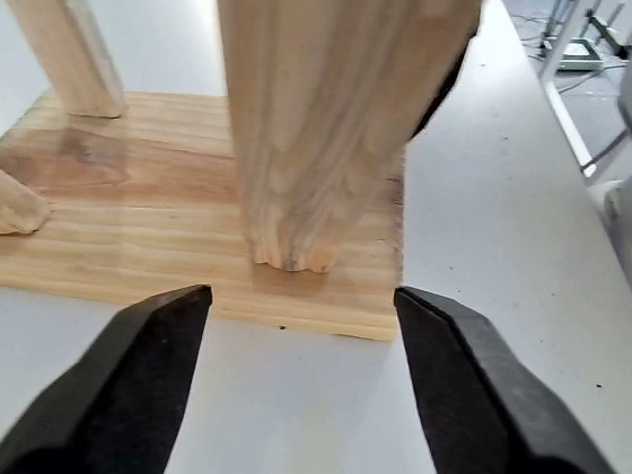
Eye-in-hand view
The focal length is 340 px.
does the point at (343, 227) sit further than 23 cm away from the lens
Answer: no
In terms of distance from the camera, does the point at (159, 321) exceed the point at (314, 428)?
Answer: no
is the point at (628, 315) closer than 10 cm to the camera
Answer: no
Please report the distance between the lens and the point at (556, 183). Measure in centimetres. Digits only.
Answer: 20.6
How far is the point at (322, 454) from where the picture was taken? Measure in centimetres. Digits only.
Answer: 12.1
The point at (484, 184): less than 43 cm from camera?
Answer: yes
